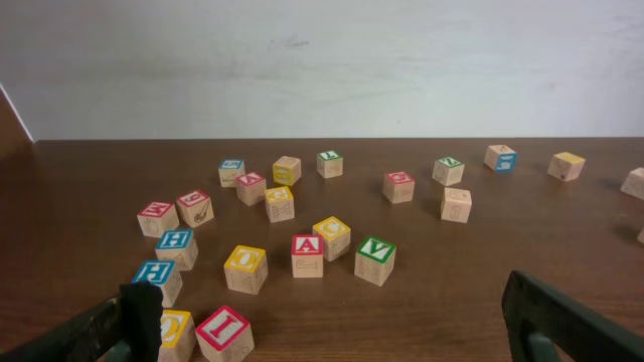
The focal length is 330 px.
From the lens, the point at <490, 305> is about 29.3 cm away.
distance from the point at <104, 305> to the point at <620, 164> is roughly 69.9 cm
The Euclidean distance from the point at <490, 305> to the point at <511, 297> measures 24.2 cm.
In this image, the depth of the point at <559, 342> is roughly 7.0 cm.
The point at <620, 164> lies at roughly 52.4 cm from the camera.
